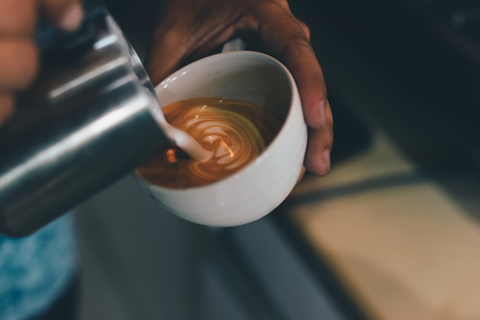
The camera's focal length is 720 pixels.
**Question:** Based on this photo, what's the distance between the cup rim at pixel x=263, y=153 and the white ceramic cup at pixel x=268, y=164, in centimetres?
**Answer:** 0.7 cm

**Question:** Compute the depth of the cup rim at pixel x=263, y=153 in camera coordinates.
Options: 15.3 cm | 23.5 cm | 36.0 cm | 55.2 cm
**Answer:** 36.0 cm

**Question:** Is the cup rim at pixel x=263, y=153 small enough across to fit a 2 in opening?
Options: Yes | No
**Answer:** No

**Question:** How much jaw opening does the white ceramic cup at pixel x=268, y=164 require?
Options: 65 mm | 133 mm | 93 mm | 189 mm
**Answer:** 93 mm

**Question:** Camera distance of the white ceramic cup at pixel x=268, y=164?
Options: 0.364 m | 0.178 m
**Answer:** 0.364 m

